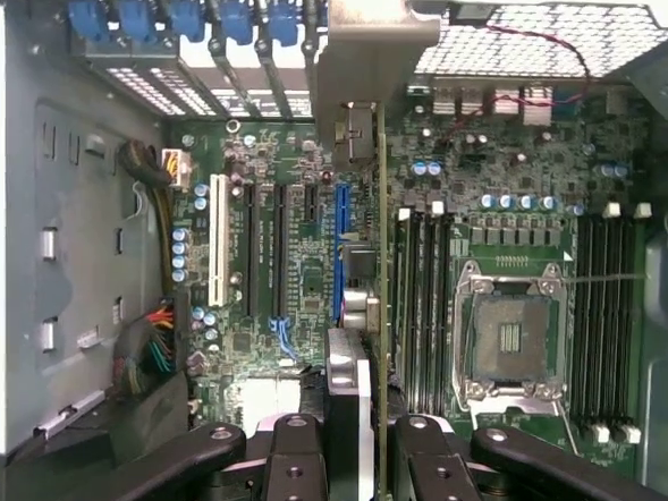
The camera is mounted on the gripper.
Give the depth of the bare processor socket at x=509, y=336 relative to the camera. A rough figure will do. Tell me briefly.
304 mm from the camera.
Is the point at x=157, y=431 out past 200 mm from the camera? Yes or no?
yes
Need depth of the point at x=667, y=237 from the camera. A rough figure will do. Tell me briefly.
About 288 mm from the camera.
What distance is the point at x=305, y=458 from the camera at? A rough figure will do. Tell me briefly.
Approximately 89 mm.
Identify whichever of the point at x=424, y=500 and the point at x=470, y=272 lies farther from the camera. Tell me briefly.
The point at x=470, y=272.
